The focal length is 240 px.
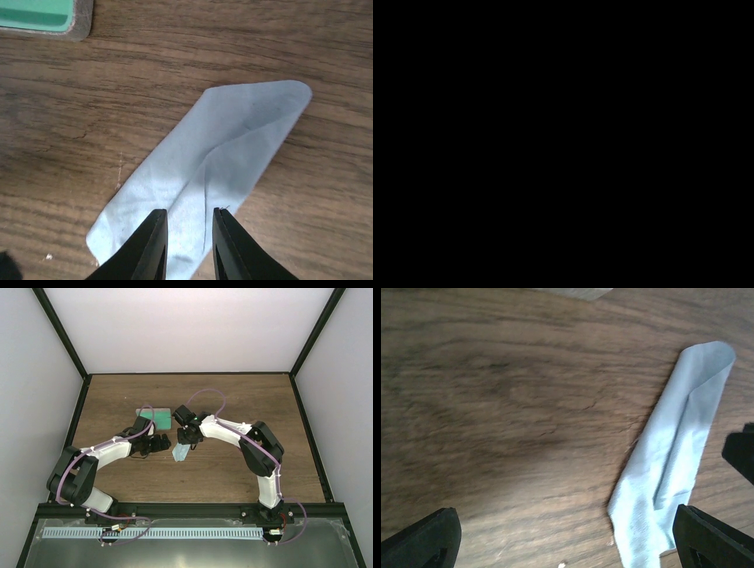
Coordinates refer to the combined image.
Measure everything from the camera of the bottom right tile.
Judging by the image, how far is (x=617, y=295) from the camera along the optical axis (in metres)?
0.134

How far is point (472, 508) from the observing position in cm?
10.6

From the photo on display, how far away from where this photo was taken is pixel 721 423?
0.189 meters

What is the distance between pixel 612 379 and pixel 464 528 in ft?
0.347

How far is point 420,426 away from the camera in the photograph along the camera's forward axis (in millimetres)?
95

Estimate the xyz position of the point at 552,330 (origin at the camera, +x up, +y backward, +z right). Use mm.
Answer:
(48, -118, -7)

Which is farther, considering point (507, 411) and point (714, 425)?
point (714, 425)

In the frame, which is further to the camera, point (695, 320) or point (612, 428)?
point (695, 320)

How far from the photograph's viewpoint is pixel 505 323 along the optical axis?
0.108 m

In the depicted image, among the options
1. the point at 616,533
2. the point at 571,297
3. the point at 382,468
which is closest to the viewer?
the point at 382,468

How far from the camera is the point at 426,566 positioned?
3.10 inches

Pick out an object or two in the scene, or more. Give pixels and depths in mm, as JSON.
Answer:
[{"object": "cloth", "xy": [634, 514], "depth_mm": 152}]

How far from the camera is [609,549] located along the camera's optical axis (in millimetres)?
145

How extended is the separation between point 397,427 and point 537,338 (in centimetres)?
7.0

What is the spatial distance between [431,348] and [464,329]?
0.051 feet

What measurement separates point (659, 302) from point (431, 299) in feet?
0.409

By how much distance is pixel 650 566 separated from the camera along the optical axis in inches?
6.42

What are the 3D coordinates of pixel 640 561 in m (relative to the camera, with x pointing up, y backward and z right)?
(-0.088, -0.158, 0.048)
